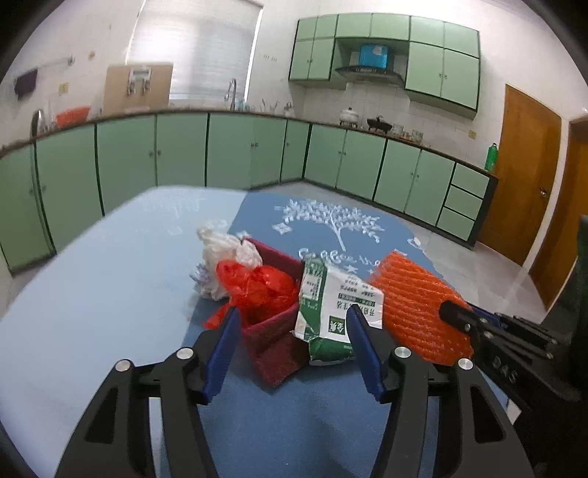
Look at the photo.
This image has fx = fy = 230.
viewer distance to the point at [186, 98] = 5 feet
lens-to-point at [237, 89] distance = 6 feet
deeper of the point at [171, 252] and the point at [266, 188] = the point at [266, 188]
measured depth of the point at [196, 159] = 5 feet
depth to the point at [354, 129] = 7 feet
real distance the point at [266, 188] to the point at [196, 159] = 3 feet
the point at [186, 98] → the point at [354, 129] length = 6 feet
